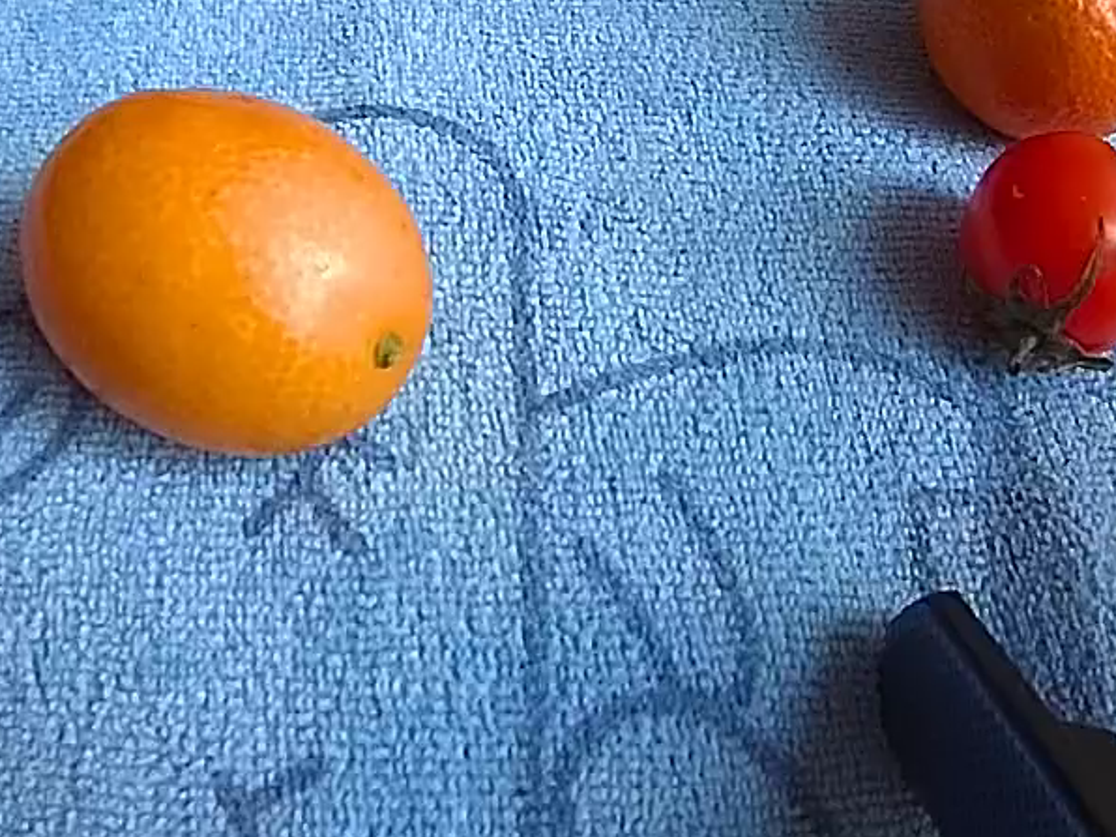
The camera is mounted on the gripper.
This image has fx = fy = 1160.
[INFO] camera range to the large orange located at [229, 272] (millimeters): 106
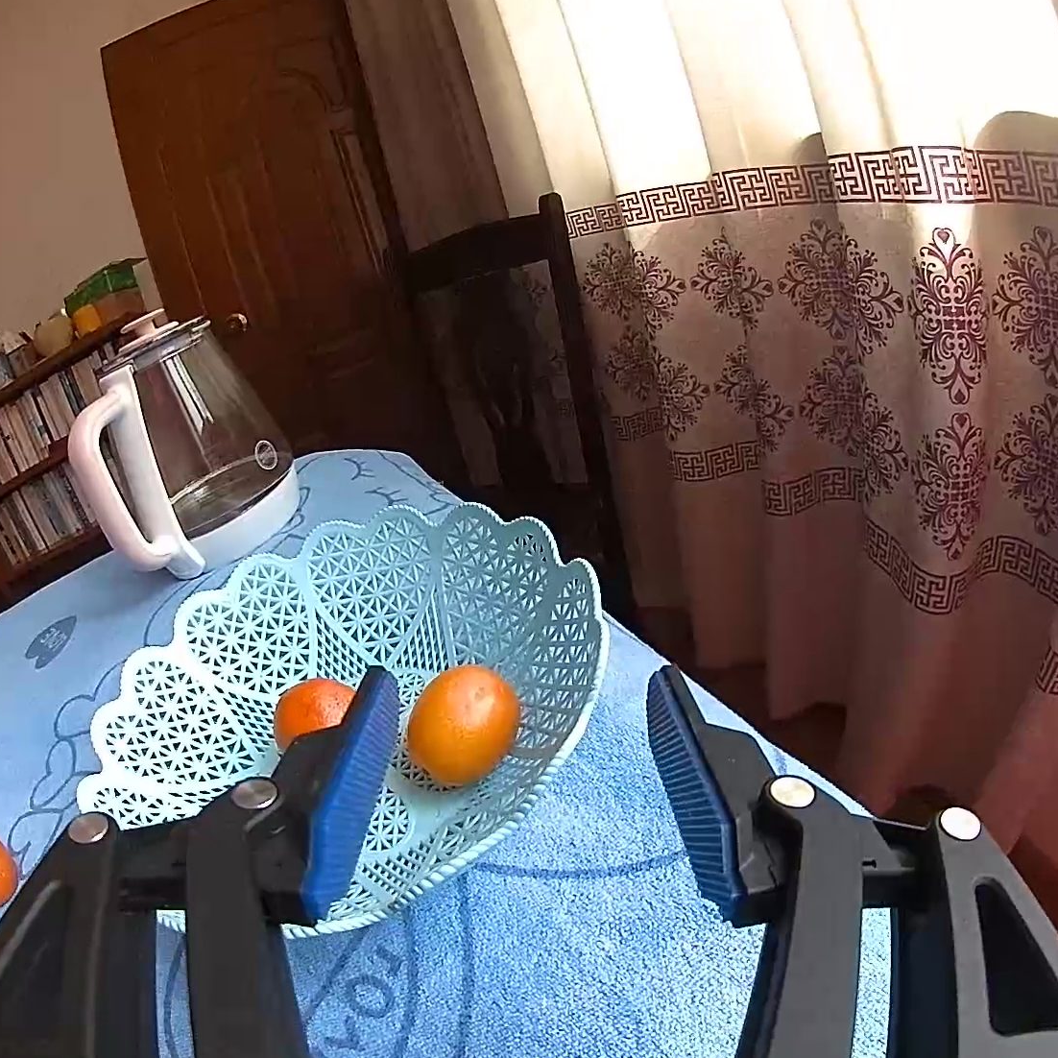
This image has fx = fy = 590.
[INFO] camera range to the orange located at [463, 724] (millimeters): 191
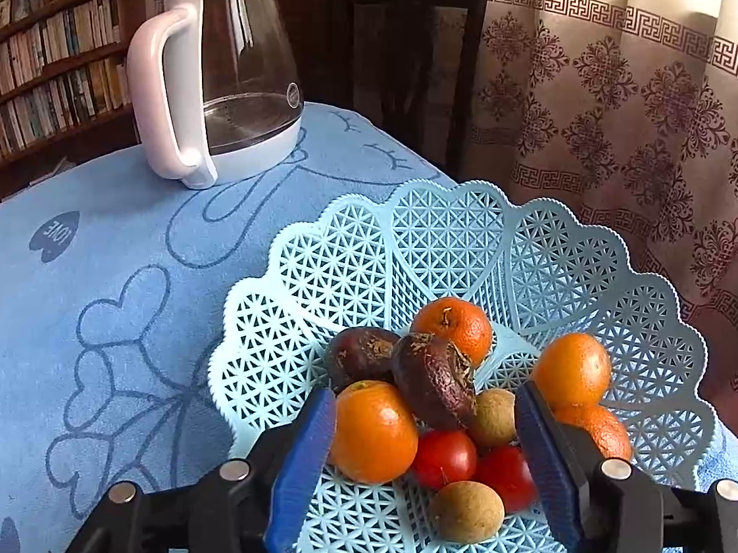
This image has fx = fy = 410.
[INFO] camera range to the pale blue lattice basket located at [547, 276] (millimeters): 231
